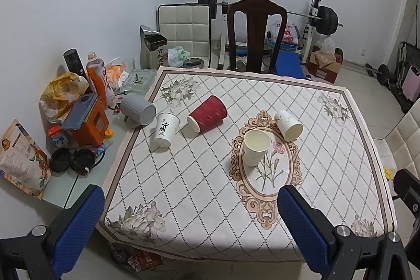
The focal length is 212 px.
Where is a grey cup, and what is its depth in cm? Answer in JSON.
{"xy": [137, 110], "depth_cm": 68.4}
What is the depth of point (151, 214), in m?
0.514
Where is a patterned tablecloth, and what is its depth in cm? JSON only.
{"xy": [222, 200], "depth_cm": 53.1}
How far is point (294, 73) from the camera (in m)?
1.823
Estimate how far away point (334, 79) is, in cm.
209.0
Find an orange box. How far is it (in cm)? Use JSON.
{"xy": [86, 122], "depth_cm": 59.2}
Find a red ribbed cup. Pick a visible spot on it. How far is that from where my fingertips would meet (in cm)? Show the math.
Where the fingertips would meet: pixel (189, 179), depth ≈ 13.1 cm
Red ribbed cup: pixel (207, 114), depth ≈ 66.5 cm
Forward = object depth - fingertip depth = 66.5 - 13.1 = 53.4 cm
Right of the fingertips ≈ 5.6 cm
Down from the fingertips ≈ -6.8 cm
Total distance = √(forward² + right² + down²) = √(53.4² + 5.6² + (-6.8)²) = 54.1 cm
